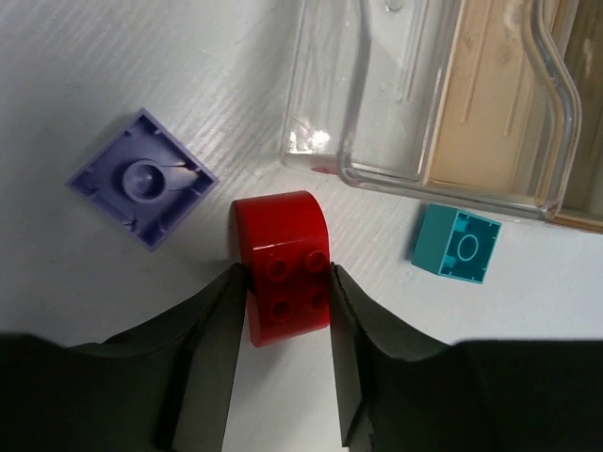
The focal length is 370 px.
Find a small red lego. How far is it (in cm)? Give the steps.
Location: (284, 234)
Opposite edges: (277, 195), (295, 334)
Size in pixels = sqrt((295 - 277)^2 + (334 - 195)^2) = 140 px
Actual size: about 5.7 cm
Distance from the camera = focal length * actual size / size in pixels = 370 * 5.7 / 140 = 15.1 cm
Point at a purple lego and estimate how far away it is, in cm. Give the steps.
Location: (143, 178)
Opposite edges: (104, 145), (182, 219)
Size in pixels = sqrt((182 - 104)^2 + (219 - 145)^2) = 108 px
Actual size: about 3.0 cm
Distance from the camera = focal length * actual size / size in pixels = 370 * 3.0 / 108 = 10.3 cm
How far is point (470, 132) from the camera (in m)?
0.186
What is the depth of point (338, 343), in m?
0.106
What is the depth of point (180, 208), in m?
0.119
